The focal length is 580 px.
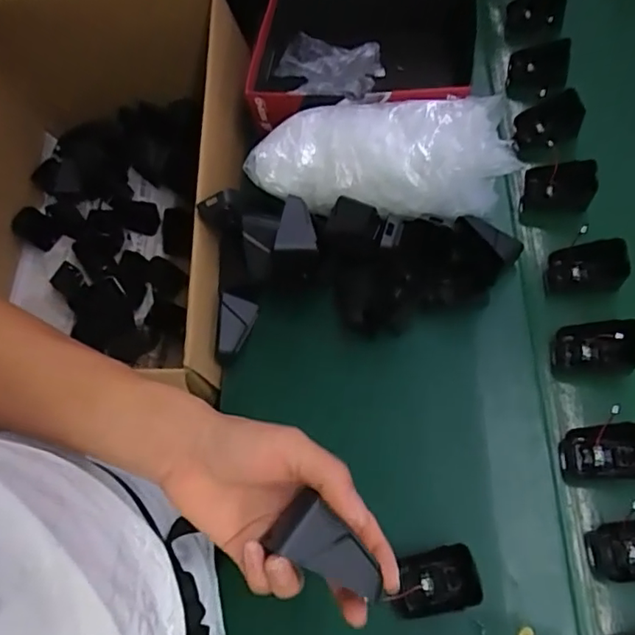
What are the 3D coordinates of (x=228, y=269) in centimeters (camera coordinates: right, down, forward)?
(-8.8, -4.7, 57.3)

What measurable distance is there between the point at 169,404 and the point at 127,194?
2.132 feet

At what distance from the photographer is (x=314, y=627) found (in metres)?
0.473

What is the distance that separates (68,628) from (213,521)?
0.322ft

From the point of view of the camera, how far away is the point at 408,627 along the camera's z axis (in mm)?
455

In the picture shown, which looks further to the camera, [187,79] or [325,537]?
[187,79]

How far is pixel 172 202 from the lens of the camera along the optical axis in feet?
2.975

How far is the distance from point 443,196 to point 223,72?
363 mm

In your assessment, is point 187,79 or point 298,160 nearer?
point 298,160

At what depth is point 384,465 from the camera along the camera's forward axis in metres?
0.527

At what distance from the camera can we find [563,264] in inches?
22.56

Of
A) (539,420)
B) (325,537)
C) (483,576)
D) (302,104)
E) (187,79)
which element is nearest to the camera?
(325,537)

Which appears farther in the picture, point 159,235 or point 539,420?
point 159,235

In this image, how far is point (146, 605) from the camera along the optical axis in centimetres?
32.1

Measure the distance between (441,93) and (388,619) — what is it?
0.478 m

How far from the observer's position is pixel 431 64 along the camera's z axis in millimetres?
731

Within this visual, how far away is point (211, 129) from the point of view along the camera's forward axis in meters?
0.772

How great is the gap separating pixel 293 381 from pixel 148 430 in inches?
9.59

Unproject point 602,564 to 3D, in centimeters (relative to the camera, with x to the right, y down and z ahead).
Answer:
(22.5, 19.4, 45.5)

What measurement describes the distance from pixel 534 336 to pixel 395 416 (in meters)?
0.153

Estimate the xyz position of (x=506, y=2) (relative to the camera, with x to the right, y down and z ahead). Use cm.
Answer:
(24.9, -41.4, 76.0)

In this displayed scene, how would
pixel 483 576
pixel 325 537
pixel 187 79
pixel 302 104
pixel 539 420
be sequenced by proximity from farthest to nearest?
pixel 187 79
pixel 302 104
pixel 539 420
pixel 483 576
pixel 325 537

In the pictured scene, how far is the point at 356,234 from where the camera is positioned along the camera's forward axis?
53.4 cm
